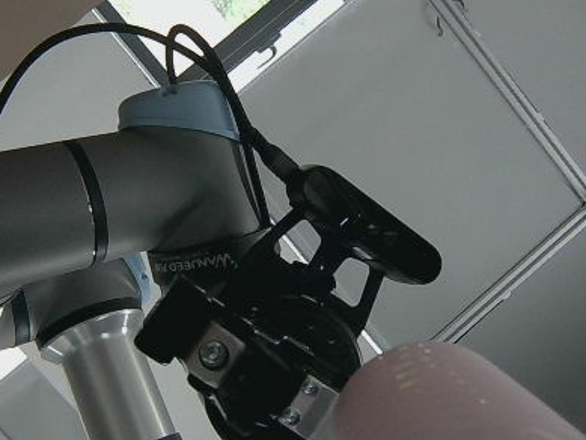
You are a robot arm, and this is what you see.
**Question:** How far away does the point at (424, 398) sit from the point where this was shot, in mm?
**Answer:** 177 mm

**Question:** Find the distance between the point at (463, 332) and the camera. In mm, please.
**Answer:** 1396 mm

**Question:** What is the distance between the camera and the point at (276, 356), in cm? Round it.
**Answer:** 35 cm

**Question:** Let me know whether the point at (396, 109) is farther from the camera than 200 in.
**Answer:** no

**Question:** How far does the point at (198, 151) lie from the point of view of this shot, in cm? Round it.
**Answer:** 46 cm

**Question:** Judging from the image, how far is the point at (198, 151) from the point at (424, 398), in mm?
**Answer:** 309 mm

